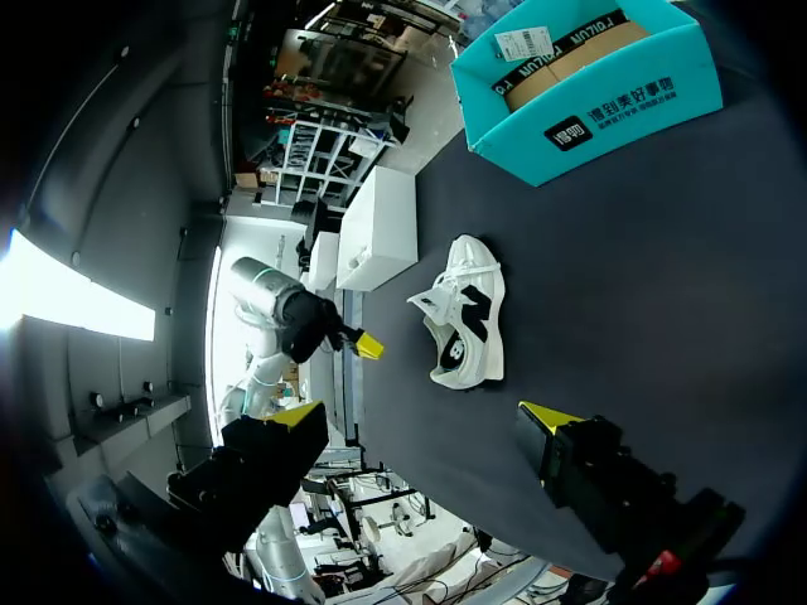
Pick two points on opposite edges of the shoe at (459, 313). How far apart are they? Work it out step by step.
Physical span ≈ 14.1 cm
Edges: (424, 323), (500, 302)
Span in pixels = √((500 − 424)² + (323 − 302)²) = 79 px
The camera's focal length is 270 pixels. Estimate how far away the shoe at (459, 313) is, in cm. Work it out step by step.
Distance = focal length × physical span / span in pixels = 270 × 14.1 / 79 = 48.2 cm
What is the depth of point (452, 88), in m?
2.006
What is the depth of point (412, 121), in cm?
268.2
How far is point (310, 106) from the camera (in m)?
2.331
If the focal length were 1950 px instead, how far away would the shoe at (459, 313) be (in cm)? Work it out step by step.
Distance = focal length × physical span / span in pixels = 1950 × 14.1 / 79 = 348.0 cm
